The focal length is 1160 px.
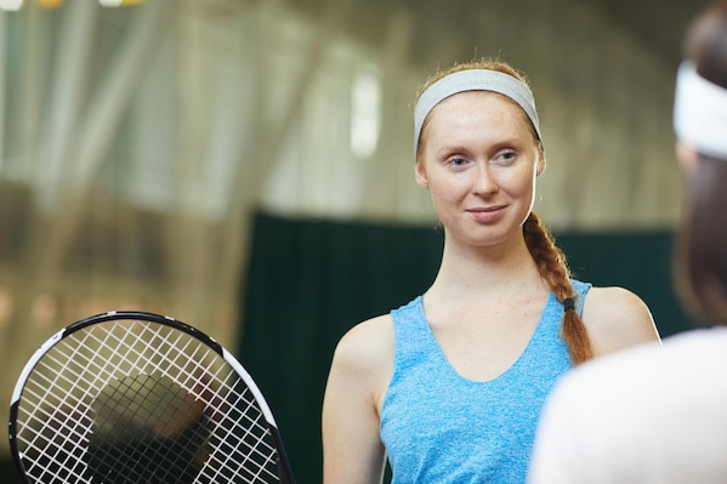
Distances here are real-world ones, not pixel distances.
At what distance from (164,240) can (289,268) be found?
80cm

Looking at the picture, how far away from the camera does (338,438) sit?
76.1 inches

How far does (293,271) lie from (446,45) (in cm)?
233

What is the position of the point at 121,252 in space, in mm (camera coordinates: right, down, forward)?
(-1163, 53, 5588)

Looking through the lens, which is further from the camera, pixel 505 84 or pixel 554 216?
pixel 554 216

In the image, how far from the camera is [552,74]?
8.63 meters

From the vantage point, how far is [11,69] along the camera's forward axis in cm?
507

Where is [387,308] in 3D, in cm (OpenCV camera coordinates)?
(14, 38, 669)

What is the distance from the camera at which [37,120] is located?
5.16 meters

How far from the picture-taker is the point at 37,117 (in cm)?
516

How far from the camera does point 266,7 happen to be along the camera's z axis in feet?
21.2

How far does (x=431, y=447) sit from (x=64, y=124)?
3890 mm

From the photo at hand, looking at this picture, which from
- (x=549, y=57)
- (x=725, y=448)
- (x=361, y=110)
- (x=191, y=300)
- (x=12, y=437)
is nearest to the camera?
(x=725, y=448)

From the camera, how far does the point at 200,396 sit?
83.4 inches

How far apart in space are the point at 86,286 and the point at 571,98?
4542mm

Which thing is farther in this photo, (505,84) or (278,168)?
(278,168)

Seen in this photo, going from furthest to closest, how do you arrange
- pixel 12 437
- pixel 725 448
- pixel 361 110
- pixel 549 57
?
1. pixel 549 57
2. pixel 361 110
3. pixel 12 437
4. pixel 725 448

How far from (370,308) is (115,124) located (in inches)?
78.5

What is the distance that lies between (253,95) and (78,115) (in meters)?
1.33

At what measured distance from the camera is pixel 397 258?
6945mm

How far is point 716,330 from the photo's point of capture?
2.66ft

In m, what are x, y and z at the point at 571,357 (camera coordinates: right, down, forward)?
(0.31, 0.17, 1.75)

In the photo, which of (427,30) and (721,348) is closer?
(721,348)
